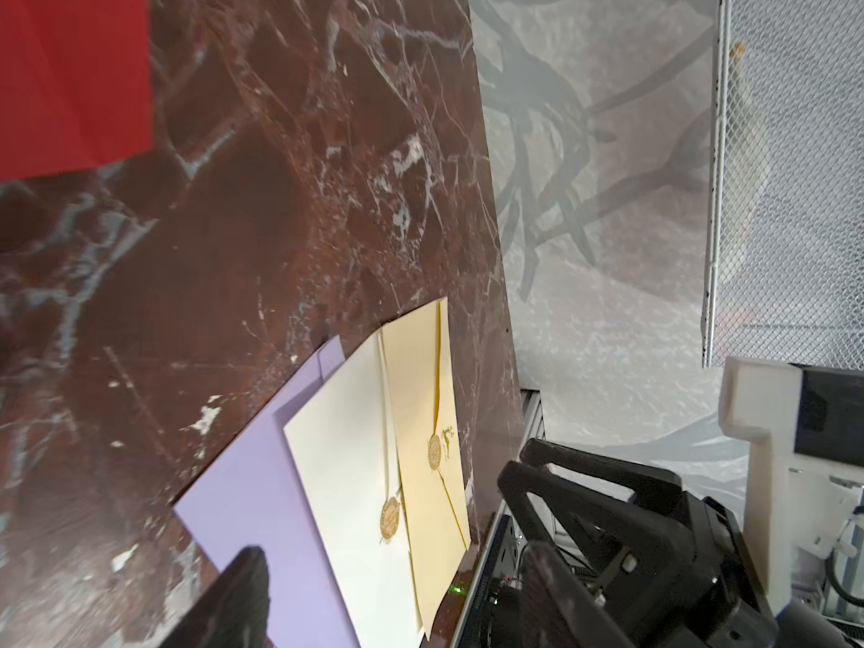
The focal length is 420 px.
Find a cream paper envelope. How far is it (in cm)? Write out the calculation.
Position in the image: (416, 348)
Edge pixels: (413, 311), (441, 600)
Apparent span = √((441 - 413)² + (600 - 311)²) = 290 px
Physical span ≈ 22.6 cm
Depth = focal length · physical span / apparent span = 420 · 22.6 / 290 = 32.7 cm
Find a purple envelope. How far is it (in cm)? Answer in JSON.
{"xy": [245, 506], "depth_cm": 18.3}
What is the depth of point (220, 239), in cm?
17.5
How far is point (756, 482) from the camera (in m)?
0.171
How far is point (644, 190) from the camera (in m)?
0.489
